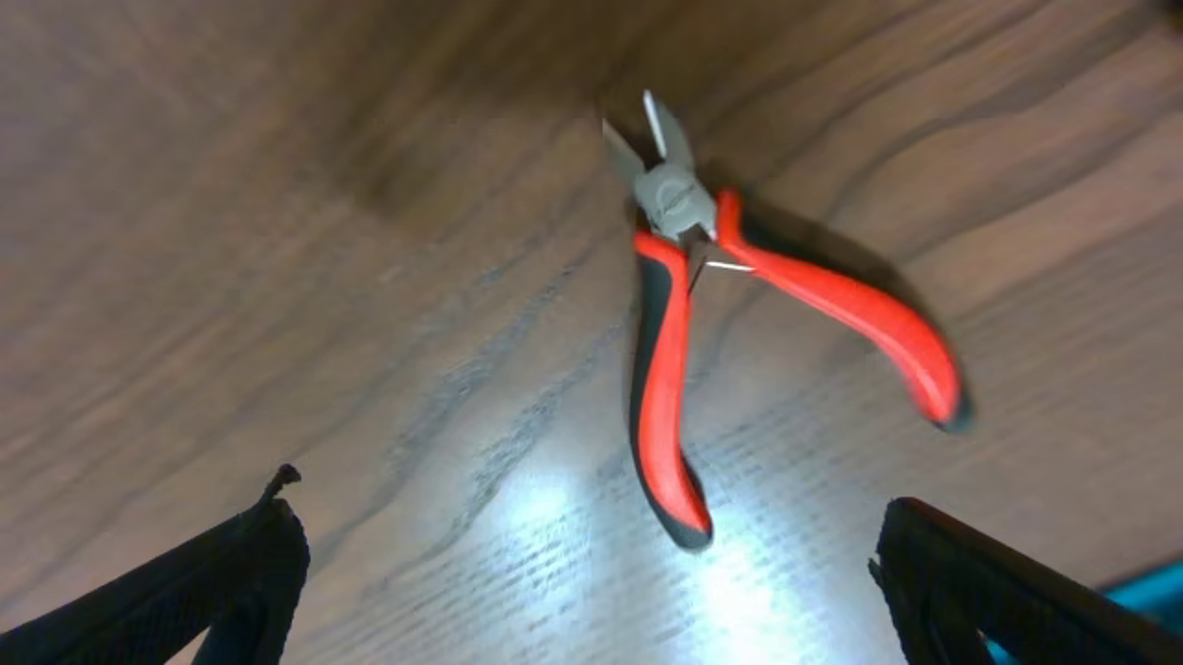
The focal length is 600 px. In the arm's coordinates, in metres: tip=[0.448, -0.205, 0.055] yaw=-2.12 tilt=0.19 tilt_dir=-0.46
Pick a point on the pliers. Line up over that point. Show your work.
Pliers: at (688, 213)
Going straight down, the gripper lands at: (591, 408)
Gap right in the picture ≈ 0.021 m
Gap up in the picture ≈ 0.050 m
Picture right, in the arm's axes = (cos(yaw), sin(yaw)) = (cos(-2.12), sin(-2.12)) = (-0.522, -0.853)
Picture up, in the arm's axes = (-sin(yaw), cos(yaw)) = (0.853, -0.522)
Move = gap right × picture right + gap up × picture up = 0.021 × (-0.522, -0.853) + 0.050 × (0.853, -0.522) = (0.032, -0.044) m
Target = tip + move = (0.448, -0.205) + (0.032, -0.044) = (0.480, -0.249) m
Length of the move = √(0.032² + (-0.044)²) = 0.054 m
Lined up already (within 0.02 m)? 0.054 ≥ 0.02, so no
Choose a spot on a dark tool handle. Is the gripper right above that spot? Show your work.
Dark tool handle: at (662, 335)
Going straight down, the gripper lands at: (591, 408)
Gap right in the picture ≈ 0.016 m
Gap up in the picture ≈ 0.023 m
Picture right, in the arm's axes = (cos(yaw), sin(yaw)) = (cos(-2.12), sin(-2.12)) = (-0.522, -0.853)
Picture up, in the arm's axes = (-sin(yaw), cos(yaw)) = (0.853, -0.522)
Move = gap right × picture right + gap up × picture up = 0.016 × (-0.522, -0.853) + 0.023 × (0.853, -0.522) = (0.011, -0.026) m
Target = tip + move = (0.448, -0.205) + (0.011, -0.026) = (0.459, -0.231) m
Length of the move = √(0.011² + (-0.026)²) = 0.028 m
Lined up (within 0.02 m)? 0.028 ≥ 0.02, so no
